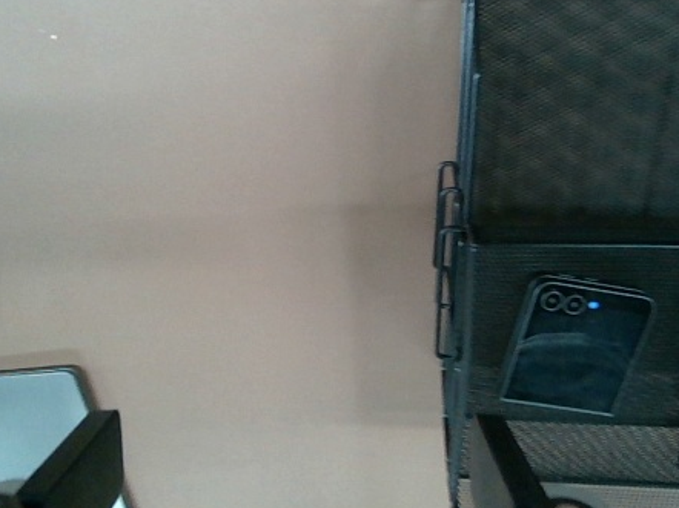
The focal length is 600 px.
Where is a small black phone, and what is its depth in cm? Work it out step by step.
Location: (581, 326)
Endpoints: (514, 332), (635, 358)
Size in the image = sqrt((635 - 514)^2 + (358 - 332)^2) = 124 px
Physical size ≈ 7.5 cm
Distance = focal length * physical size / size in the image = 600 * 7.5 / 124 = 36.3 cm
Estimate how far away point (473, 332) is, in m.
0.36
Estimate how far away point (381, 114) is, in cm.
45.1
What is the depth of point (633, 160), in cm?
44.6
